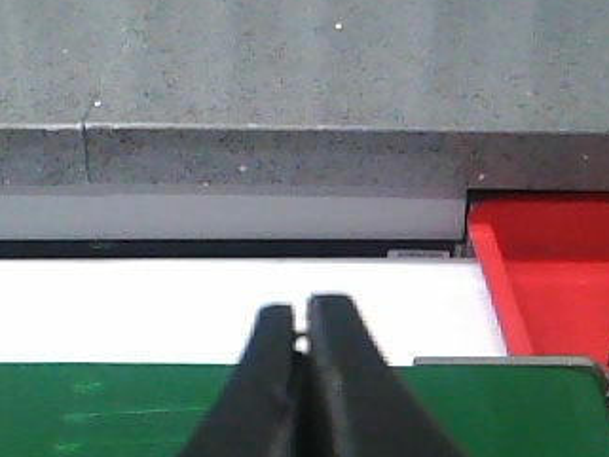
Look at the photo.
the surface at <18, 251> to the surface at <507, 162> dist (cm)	30.0
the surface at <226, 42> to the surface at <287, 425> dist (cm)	55.6
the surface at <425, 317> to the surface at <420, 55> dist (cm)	17.4
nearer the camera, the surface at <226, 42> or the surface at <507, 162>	surface at <507, 162>
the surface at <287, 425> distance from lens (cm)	8.6
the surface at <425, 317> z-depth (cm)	53.5
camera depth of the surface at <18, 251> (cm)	58.1
